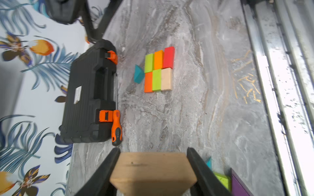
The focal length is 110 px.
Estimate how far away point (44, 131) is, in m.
0.505
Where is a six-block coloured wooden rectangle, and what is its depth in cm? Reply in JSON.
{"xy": [158, 71], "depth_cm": 32.5}
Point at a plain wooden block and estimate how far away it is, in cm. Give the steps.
Location: (152, 171)
Opposite edges: (111, 174), (194, 174)
Size in pixels = 194 − 111 = 83 px
Real size ≈ 5.0 cm
Depth = focal length × real size / size in pixels = 110 × 5.0 / 83 = 6.6 cm
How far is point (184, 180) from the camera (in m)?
0.063
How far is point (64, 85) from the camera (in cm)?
58.9
